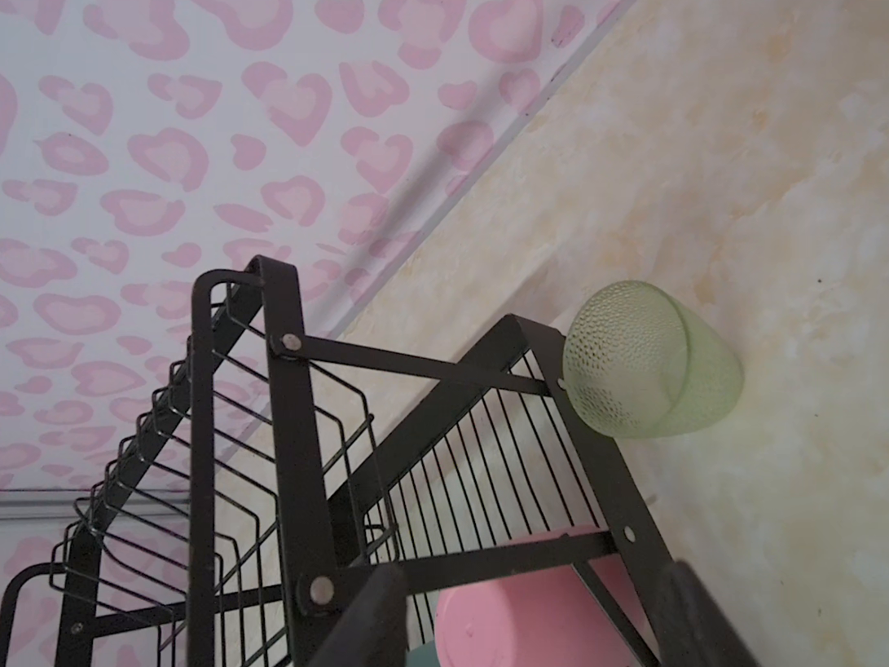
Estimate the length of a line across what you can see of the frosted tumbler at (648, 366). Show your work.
Real size: about 7.8 cm
Opposite edges: (592, 428), (697, 314)
Size in pixels = sqrt((697 - 592)^2 + (428 - 314)^2) = 155 px
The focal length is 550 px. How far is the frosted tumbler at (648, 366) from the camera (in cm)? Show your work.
Distance = focal length * real size / size in pixels = 550 * 7.8 / 155 = 27.7 cm
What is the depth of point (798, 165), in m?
0.346
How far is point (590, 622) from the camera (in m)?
0.285
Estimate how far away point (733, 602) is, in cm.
31.4
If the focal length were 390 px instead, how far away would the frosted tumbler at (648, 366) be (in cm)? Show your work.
Distance = focal length * real size / size in pixels = 390 * 7.8 / 155 = 19.6 cm
